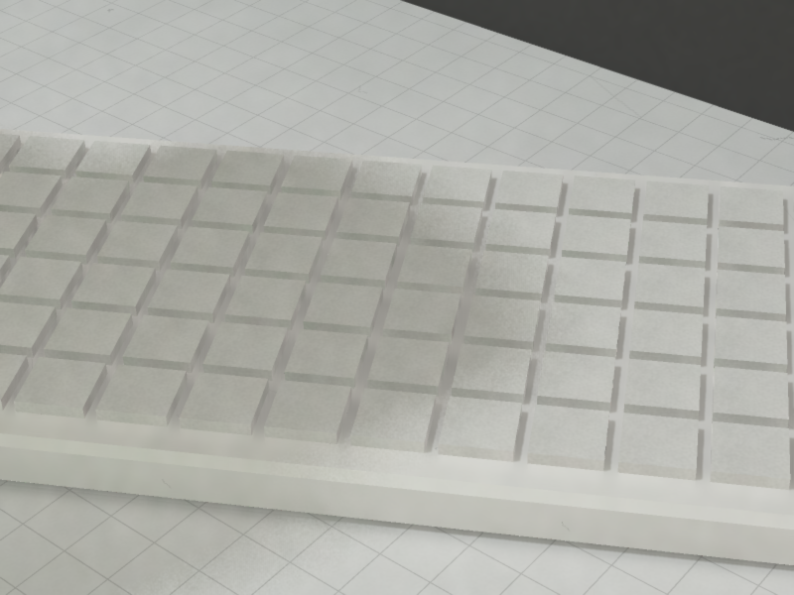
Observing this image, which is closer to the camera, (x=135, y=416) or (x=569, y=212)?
(x=135, y=416)

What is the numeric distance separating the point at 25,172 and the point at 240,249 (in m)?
0.075

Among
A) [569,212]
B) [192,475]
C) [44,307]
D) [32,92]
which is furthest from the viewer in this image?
[32,92]

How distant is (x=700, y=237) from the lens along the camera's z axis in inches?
15.79

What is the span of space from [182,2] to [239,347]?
0.722ft

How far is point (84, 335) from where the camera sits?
0.374 metres

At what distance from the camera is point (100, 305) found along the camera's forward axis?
1.264 feet

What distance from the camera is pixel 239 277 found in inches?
15.64

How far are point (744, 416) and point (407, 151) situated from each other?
15.9cm

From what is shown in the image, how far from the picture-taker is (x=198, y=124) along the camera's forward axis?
1.596 feet

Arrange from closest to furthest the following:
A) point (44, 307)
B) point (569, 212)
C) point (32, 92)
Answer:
1. point (44, 307)
2. point (569, 212)
3. point (32, 92)

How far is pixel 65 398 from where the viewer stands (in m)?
0.356

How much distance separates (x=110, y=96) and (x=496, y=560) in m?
0.231

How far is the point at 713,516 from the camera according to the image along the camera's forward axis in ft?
1.074

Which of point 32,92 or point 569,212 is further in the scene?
point 32,92

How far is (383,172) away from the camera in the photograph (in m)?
0.430

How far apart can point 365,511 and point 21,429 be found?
78 mm

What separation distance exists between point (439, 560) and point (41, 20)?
0.288 m

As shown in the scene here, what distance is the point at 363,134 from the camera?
18.87 inches

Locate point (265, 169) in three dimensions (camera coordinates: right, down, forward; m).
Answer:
(-0.035, -0.035, 0.432)

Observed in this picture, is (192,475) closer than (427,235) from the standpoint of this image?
Yes

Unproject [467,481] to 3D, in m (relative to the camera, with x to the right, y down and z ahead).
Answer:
(0.015, 0.038, 0.336)

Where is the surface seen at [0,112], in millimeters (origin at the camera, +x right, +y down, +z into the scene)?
(-122, -57, 495)
